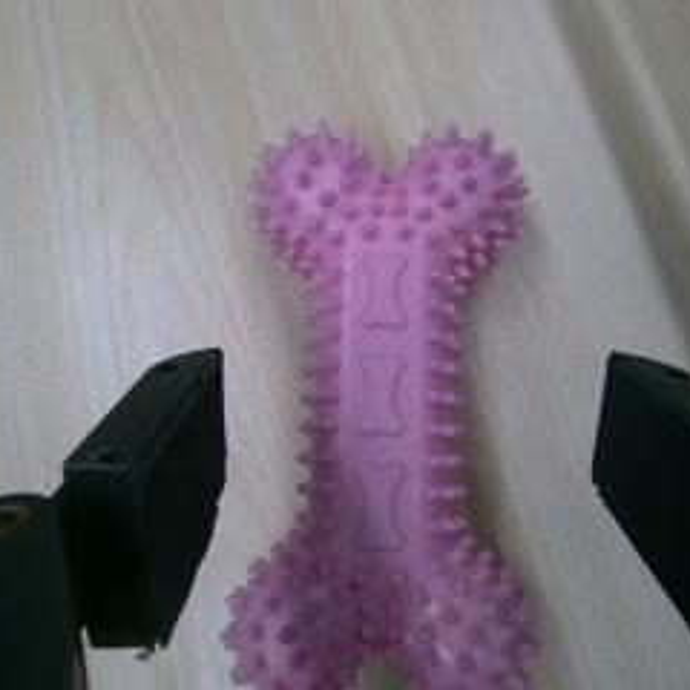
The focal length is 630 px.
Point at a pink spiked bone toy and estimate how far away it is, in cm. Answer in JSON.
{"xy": [378, 582], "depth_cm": 11.2}
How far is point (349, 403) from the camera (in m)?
0.119
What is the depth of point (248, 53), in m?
0.167
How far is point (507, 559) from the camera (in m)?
0.137
